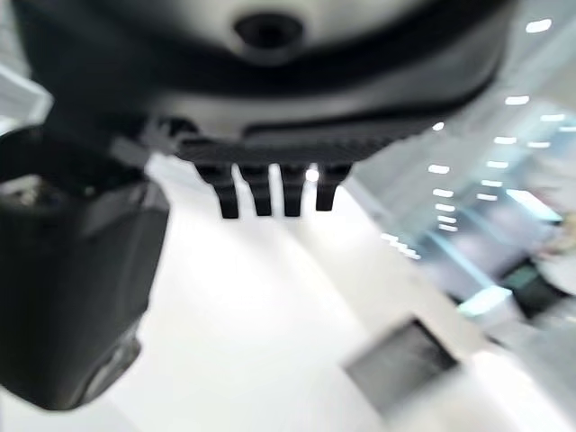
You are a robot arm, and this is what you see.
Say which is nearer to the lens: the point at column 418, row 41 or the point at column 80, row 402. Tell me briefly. the point at column 418, row 41
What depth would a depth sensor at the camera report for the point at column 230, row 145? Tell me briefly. 6.5 cm, roughly.
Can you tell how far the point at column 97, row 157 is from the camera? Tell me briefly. About 5.7 cm from the camera.
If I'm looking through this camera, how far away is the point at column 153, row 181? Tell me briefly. Somewhere near 6.9 cm.
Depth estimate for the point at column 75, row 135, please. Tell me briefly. 5.6 cm, roughly.
